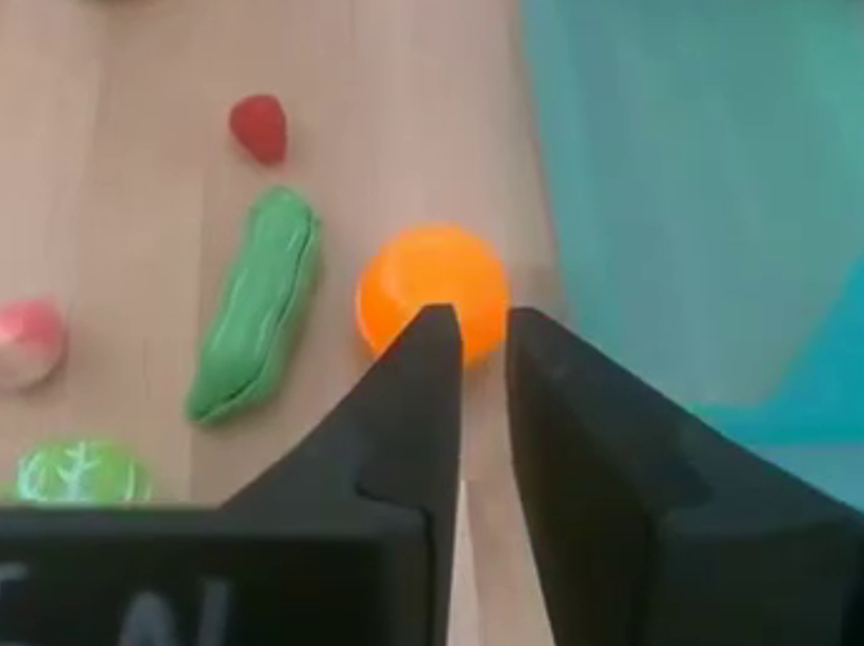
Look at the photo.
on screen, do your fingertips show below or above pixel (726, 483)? above
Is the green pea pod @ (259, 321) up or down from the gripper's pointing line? down
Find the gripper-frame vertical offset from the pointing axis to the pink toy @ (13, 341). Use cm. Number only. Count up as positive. -7.6
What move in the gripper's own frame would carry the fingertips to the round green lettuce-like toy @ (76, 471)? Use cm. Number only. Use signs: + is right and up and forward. (-10.5, -9.5, 10.0)
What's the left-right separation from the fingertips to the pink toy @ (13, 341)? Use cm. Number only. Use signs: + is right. -14.0
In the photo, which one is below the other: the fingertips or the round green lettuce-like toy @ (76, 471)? the round green lettuce-like toy @ (76, 471)
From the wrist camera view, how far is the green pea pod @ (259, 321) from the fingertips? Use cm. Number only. 17.9
